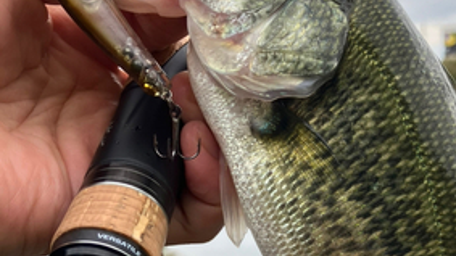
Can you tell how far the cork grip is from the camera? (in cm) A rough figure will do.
About 19 centimeters.
